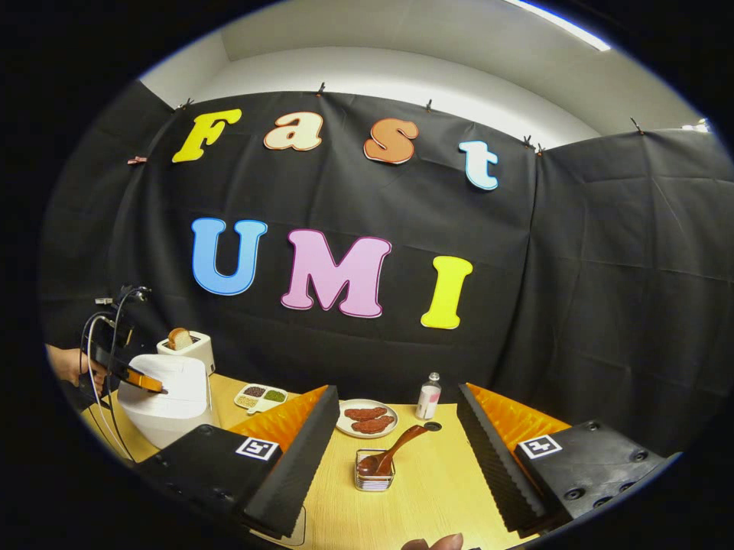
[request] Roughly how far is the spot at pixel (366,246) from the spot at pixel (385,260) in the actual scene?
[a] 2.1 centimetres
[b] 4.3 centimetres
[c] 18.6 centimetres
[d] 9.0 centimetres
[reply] [d] 9.0 centimetres
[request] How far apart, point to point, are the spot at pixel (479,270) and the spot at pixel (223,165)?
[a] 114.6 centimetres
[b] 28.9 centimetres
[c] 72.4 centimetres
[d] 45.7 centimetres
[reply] [a] 114.6 centimetres
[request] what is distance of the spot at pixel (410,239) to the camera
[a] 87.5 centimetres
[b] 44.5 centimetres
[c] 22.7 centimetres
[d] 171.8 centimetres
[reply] [a] 87.5 centimetres
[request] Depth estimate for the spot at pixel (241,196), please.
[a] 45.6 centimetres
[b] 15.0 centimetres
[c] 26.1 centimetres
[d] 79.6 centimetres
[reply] [d] 79.6 centimetres
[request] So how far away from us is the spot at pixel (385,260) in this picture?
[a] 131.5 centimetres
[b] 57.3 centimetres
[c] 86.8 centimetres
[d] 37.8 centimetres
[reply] [c] 86.8 centimetres
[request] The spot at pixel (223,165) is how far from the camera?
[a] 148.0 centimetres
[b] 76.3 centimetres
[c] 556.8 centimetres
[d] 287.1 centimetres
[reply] [b] 76.3 centimetres
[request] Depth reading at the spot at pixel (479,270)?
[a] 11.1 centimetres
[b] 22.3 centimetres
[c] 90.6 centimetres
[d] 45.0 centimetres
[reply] [c] 90.6 centimetres
